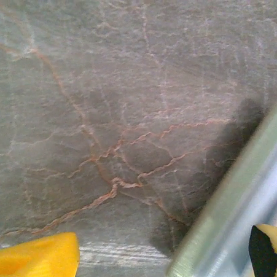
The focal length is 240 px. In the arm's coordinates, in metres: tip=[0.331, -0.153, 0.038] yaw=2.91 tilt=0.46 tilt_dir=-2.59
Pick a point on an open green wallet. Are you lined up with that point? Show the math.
Open green wallet: at (274, 185)
Spot straight below the gripper: (145, 212)
Gap right in the picture: about 0.062 m
Gap up in the picture: about 0.012 m
Picture right, in the arm's axes = (cos(yaw), sin(yaw)) = (cos(2.91), sin(2.91)) = (-0.973, 0.230)
Picture up, in the arm's axes = (-sin(yaw), cos(yaw)) = (-0.230, -0.973)
Move = gap right * picture right + gap up * picture up = 0.062 * (-0.973, 0.230) + 0.012 * (-0.230, -0.973) = (-0.063, 0.003) m
Target = tip + move = (0.331, -0.153) + (-0.063, 0.003) = (0.268, -0.150) m
Length of the move = sqrt((-0.063)^2 + 0.003^2) = 0.063 m
Lined up (within 0.02 m)? 0.063 >= 0.02, so no
